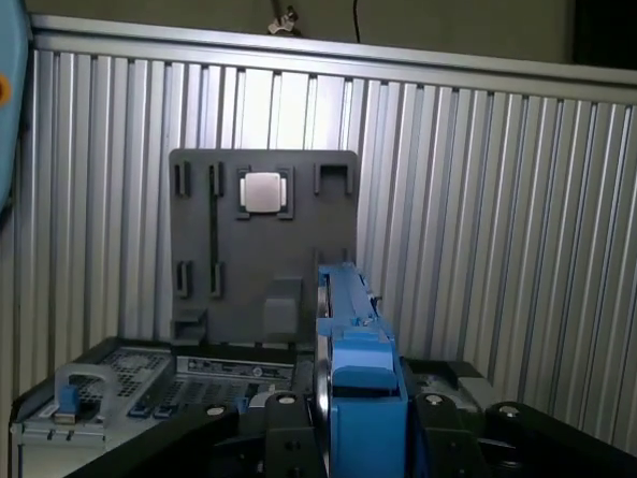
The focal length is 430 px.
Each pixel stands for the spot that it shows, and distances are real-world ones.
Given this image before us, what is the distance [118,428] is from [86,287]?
20.7 centimetres

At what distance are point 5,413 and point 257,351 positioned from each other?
30.9cm

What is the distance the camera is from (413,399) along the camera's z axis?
0.119 m

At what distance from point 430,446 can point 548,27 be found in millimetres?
1417

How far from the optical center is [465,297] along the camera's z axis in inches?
19.01

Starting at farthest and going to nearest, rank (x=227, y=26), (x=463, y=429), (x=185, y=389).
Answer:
(x=227, y=26) > (x=185, y=389) > (x=463, y=429)

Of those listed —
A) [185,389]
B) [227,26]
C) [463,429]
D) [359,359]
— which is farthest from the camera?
[227,26]

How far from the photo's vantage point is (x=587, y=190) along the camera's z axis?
18.67 inches

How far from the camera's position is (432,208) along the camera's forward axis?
472 mm

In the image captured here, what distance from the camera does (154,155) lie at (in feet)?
1.519

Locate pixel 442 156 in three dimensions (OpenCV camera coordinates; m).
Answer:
(0.136, -0.091, 0.468)

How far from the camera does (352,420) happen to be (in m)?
0.117

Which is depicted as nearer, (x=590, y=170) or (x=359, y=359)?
(x=359, y=359)

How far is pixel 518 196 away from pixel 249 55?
332 millimetres

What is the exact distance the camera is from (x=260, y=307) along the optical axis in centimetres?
47.6

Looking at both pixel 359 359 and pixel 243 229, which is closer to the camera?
pixel 359 359

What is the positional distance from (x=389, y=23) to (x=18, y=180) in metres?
1.037

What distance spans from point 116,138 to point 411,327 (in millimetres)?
389

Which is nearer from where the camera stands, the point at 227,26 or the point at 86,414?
the point at 86,414

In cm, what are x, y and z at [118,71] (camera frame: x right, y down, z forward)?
(-21.4, -18.0, 45.5)

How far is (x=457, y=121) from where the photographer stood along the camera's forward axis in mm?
466

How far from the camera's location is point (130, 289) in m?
0.477

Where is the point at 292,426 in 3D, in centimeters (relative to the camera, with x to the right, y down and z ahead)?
(-0.6, 4.4, 9.8)
